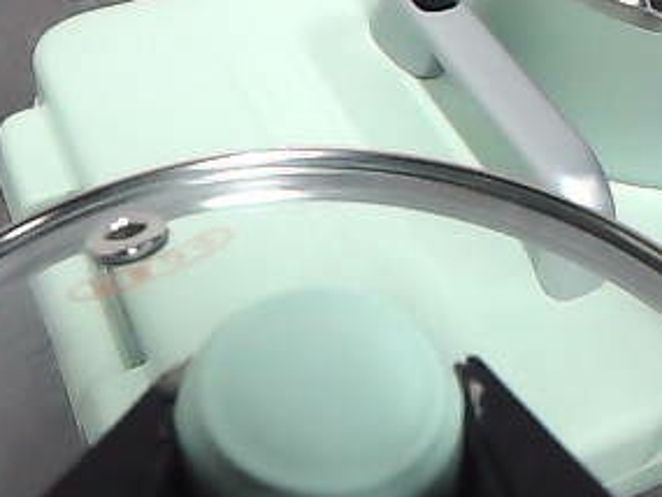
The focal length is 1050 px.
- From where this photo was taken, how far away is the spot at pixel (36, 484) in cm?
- 16.4 cm
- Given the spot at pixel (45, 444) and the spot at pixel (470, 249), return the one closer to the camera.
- The spot at pixel (45, 444)
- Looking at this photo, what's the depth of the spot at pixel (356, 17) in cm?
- 44.2 cm
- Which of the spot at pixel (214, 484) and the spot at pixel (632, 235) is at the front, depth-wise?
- The spot at pixel (214, 484)
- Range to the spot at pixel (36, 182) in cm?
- 39.0 cm
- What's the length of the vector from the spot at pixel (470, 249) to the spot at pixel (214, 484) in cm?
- 10.0 cm
